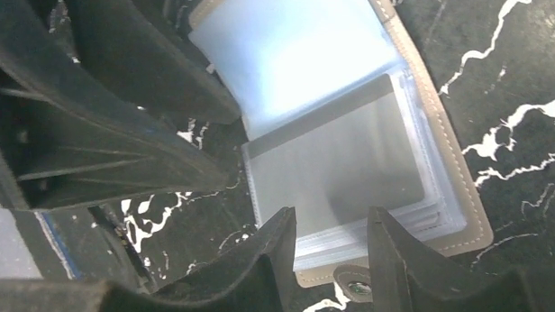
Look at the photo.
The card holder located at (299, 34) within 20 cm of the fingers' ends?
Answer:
Yep.
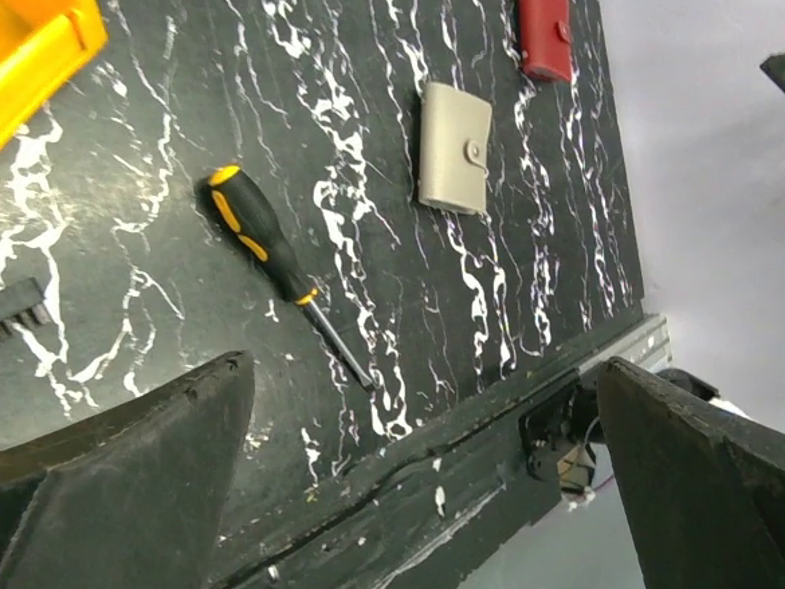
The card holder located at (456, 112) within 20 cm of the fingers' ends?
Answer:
Nope.
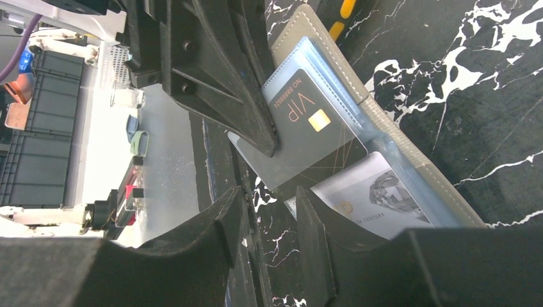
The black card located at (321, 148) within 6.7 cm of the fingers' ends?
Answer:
Yep.
